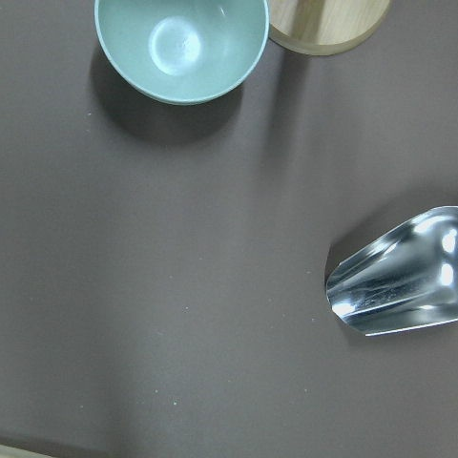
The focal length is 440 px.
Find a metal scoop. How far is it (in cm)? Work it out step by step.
Location: (431, 272)
Endpoints: (397, 227), (440, 323)
Span in the image = sqrt((440 - 397)^2 + (323 - 227)^2) = 105 px
Real span ≈ 9.4 cm
Depth = focal length * real span / span in the image = 440 * 9.4 / 105 = 39.4 cm
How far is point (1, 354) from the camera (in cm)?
37.0
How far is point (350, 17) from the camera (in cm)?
40.3
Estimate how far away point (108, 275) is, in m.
0.382
